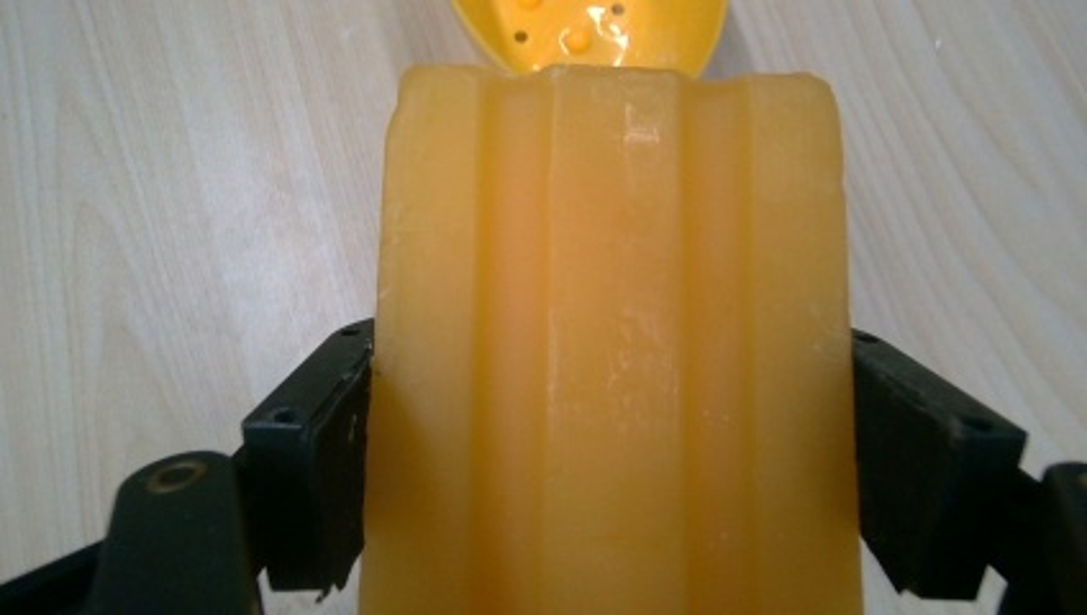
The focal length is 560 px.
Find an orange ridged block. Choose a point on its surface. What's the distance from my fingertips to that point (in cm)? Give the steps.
Where the fingertips would meet: at (586, 339), depth ≈ 11.2 cm
Orange ridged block: at (608, 457), depth ≈ 7.4 cm
Ahead = object depth - fingertip depth = 7.4 - 11.2 = -3.8 cm
Right of the fingertips ≈ 0.0 cm
Down from the fingertips ≈ 1.3 cm
Distance = sqrt(ahead^2 + right^2 + down^2) = sqrt((-3.8)^2 + 0.0^2 + 1.3^2) = 4.0 cm
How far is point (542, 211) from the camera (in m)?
0.079
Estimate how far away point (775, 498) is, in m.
0.075
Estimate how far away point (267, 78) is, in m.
0.194
